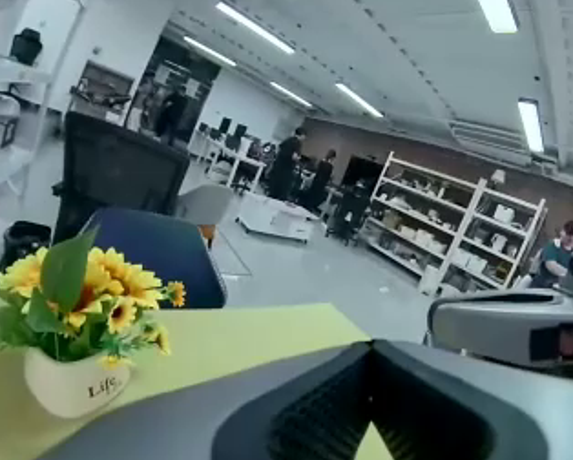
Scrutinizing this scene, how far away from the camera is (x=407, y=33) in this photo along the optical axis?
243.9 cm

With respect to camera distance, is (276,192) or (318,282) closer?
(318,282)

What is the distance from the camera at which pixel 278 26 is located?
12.455 feet

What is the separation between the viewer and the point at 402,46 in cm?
275.4

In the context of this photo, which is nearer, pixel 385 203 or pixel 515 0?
pixel 515 0

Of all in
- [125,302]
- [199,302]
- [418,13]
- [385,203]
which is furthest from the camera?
[385,203]

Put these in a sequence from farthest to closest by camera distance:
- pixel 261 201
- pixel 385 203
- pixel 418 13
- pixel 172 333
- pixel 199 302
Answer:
pixel 385 203 → pixel 261 201 → pixel 418 13 → pixel 199 302 → pixel 172 333

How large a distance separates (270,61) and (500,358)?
242.25 inches

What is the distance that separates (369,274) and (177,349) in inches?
144.32

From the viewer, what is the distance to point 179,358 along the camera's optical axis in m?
0.421

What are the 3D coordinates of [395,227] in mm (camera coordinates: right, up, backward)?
(1955, 34, -4743)

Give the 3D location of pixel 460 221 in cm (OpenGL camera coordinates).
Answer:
(284.4, 10.4, -394.0)

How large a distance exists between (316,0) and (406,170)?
126.93 inches

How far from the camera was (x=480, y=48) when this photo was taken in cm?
195.3

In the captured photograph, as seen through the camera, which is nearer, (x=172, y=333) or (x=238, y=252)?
(x=172, y=333)

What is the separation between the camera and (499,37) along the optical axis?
5.423 ft

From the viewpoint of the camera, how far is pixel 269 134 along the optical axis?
5284mm

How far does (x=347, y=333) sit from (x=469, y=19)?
9.071 ft

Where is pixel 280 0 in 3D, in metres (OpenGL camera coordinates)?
(-0.251, 2.976, -3.020)

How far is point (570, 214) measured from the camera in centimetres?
271.1

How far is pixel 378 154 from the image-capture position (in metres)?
4.988

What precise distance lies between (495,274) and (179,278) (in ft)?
13.972

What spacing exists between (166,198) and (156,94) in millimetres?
5135
